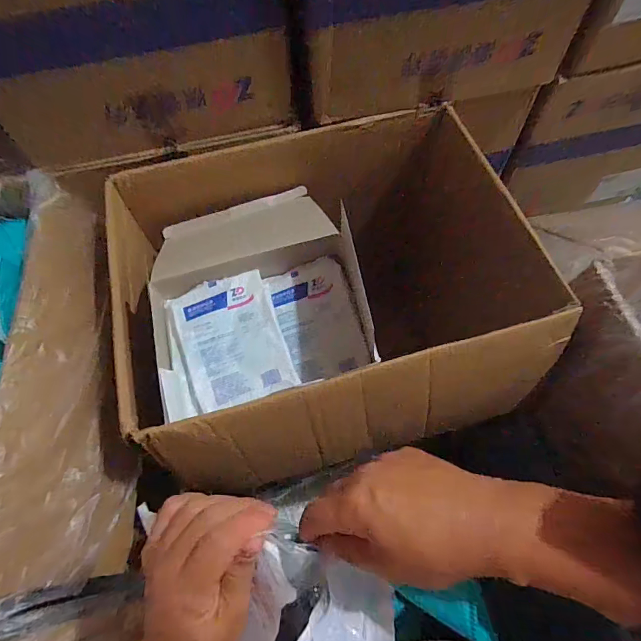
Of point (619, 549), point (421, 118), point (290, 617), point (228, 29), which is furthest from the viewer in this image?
point (421, 118)

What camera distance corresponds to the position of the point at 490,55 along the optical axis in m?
0.61

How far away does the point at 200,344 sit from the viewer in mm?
522

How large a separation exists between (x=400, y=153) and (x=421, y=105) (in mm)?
79

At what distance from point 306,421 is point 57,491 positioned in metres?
0.30

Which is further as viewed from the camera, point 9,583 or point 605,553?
point 9,583

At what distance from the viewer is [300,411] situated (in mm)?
464

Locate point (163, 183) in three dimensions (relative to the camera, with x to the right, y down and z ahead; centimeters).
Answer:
(-25.6, -22.2, 65.8)

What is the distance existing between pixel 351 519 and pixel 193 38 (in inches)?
24.82

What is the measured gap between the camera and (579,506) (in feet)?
0.66

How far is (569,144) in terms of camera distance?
89.2 cm

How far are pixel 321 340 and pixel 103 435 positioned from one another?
312mm

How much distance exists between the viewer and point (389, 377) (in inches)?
18.60

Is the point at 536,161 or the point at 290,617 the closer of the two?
the point at 290,617

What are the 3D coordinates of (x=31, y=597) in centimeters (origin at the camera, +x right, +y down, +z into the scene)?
(-29.4, 28.1, 41.1)

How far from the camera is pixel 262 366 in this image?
521 millimetres

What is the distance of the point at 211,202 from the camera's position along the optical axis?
71.5 centimetres

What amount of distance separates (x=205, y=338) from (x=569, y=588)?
43.9 centimetres

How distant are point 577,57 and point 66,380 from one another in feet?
2.96

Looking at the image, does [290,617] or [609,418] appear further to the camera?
[609,418]

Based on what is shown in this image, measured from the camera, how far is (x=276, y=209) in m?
0.73

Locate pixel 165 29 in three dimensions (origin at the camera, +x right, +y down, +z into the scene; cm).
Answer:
(-20.9, -39.2, 54.5)

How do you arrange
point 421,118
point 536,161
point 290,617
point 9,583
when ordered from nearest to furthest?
point 290,617
point 9,583
point 421,118
point 536,161
